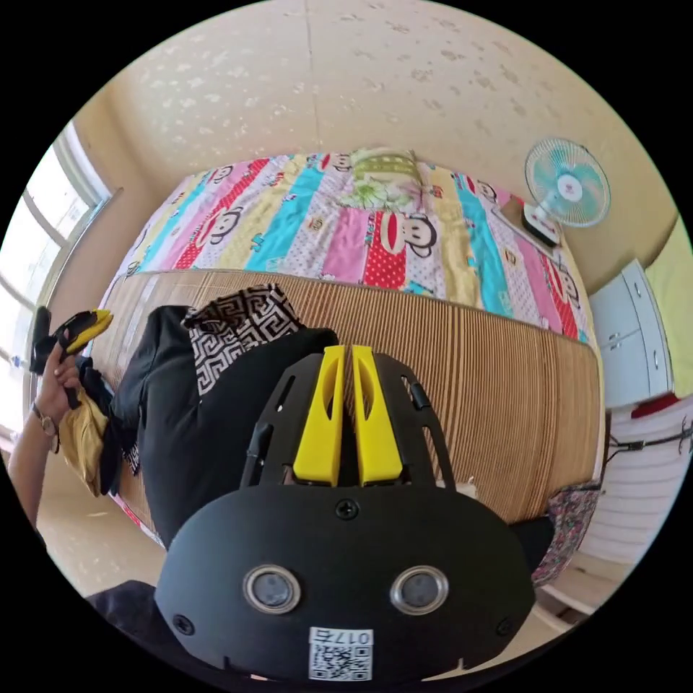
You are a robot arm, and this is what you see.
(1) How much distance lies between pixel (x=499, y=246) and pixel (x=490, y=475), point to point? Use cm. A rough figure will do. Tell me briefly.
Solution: The Euclidean distance from pixel (x=499, y=246) to pixel (x=490, y=475) measures 68 centimeters.
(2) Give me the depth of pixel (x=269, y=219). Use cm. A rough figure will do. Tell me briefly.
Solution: Pixel (x=269, y=219) sits 56 centimeters from the camera.
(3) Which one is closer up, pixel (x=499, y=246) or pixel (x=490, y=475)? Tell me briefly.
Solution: Between pixel (x=499, y=246) and pixel (x=490, y=475), the lens is nearest to pixel (x=490, y=475).
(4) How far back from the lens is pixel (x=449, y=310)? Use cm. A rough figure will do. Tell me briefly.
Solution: The distance from the camera to pixel (x=449, y=310) is 45 centimeters.
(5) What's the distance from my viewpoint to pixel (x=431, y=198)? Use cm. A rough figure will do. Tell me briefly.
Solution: The z-distance from the camera to pixel (x=431, y=198) is 56 centimeters.
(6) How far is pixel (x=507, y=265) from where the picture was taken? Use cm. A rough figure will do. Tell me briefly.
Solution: Pixel (x=507, y=265) is at a depth of 48 centimeters.
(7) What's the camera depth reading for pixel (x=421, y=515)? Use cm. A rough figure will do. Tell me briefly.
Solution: Measured from the camera, pixel (x=421, y=515) is 4 centimeters away.
